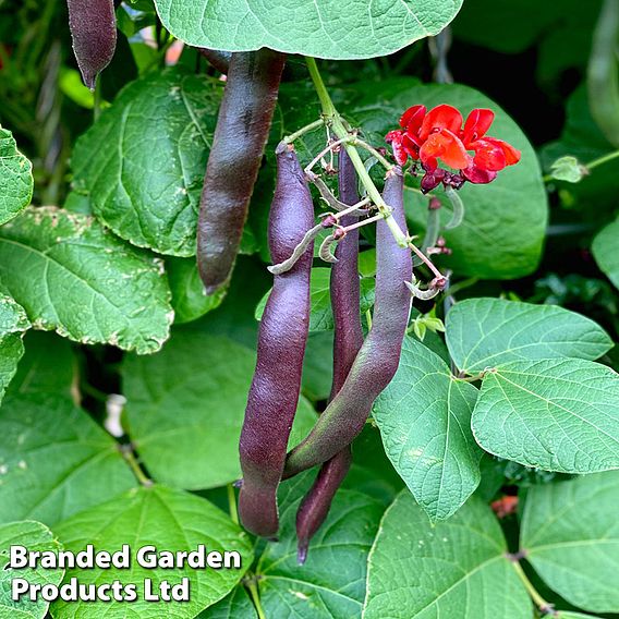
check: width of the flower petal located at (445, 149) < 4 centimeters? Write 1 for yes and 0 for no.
1

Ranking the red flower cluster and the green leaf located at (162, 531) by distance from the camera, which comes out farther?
the green leaf

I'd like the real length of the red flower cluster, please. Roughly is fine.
~6 centimeters

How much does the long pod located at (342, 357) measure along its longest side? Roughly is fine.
~19 centimeters

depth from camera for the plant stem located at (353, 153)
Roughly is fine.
~54 centimeters

